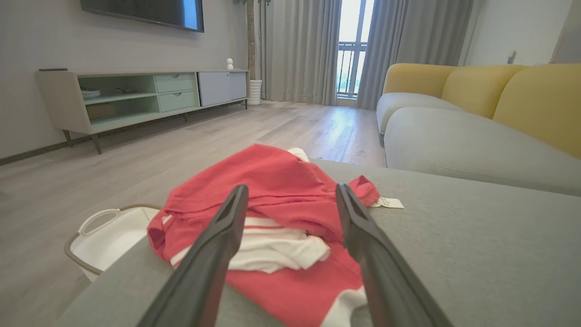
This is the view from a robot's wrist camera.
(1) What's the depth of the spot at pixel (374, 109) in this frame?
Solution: Roughly 3.40 m.
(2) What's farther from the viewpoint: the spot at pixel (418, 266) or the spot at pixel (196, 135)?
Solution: The spot at pixel (196, 135).
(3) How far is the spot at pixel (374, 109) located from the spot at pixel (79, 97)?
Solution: Roughly 3.36 m.
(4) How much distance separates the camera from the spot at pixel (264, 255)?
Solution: Roughly 0.20 m.
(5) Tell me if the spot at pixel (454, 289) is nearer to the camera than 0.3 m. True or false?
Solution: True.
